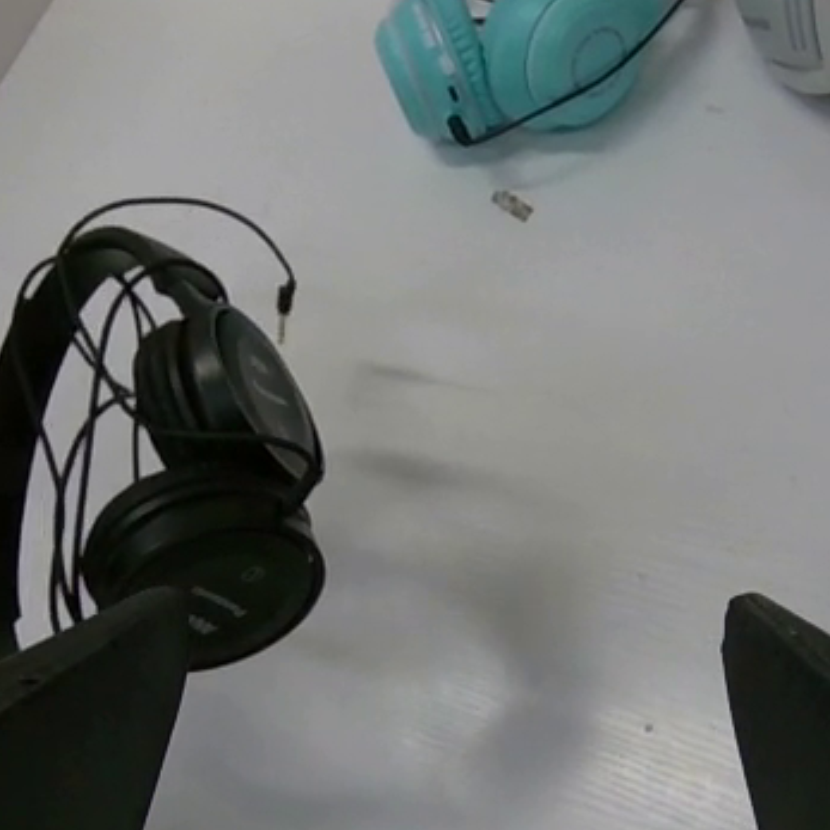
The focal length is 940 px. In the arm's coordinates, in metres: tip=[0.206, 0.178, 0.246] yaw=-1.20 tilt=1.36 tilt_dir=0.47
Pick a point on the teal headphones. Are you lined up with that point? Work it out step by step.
Teal headphones: pixel (548, 63)
Where the gripper would land if it went straight down: (731, 812)
Gap right in the picture ≈ -0.039 m
Gap up in the picture ≈ 0.346 m
Picture right, in the arm's axes = (cos(yaw), sin(yaw)) = (cos(-1.20), sin(-1.20)) = (0.362, -0.932)
Picture up, in the arm's axes = (-sin(yaw), cos(yaw)) = (0.932, 0.362)
Move = gap right × picture right + gap up × picture up = -0.039 × (0.362, -0.932) + 0.346 × (0.932, 0.362) = (0.308, 0.162) m
Target = tip + move = (0.206, 0.178) + (0.308, 0.162) = (0.514, 0.340) m
Length of the move = √(0.308² + 0.162²) = 0.348 m
Lined up (within 0.02 m)? 0.348 ≥ 0.02, so no
